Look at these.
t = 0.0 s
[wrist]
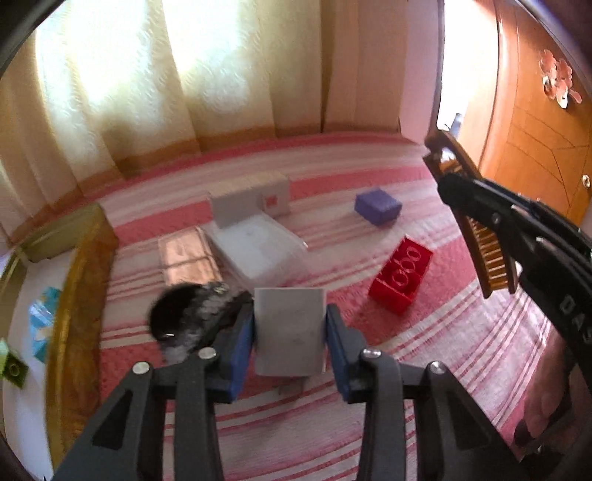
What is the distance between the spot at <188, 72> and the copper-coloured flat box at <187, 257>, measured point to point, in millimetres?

~335 mm

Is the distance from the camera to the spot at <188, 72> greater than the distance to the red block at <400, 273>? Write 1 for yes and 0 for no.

1

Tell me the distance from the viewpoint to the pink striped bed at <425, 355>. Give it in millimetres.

~123 mm

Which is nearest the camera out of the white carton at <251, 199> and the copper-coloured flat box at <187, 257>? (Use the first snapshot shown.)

the copper-coloured flat box

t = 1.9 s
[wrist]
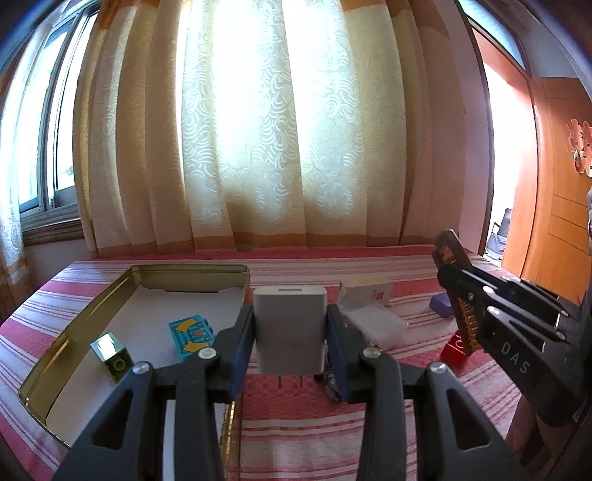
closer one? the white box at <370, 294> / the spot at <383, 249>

the white box at <370, 294>

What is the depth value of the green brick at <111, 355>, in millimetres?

~145 mm

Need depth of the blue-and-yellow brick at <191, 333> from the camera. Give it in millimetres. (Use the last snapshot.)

~195 mm

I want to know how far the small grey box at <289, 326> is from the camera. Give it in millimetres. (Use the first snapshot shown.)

~109 mm

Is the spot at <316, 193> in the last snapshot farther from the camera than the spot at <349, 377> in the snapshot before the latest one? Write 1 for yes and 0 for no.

1

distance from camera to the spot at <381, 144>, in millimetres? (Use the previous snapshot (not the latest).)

~425 mm

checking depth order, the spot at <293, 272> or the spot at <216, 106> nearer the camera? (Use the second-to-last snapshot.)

the spot at <293, 272>

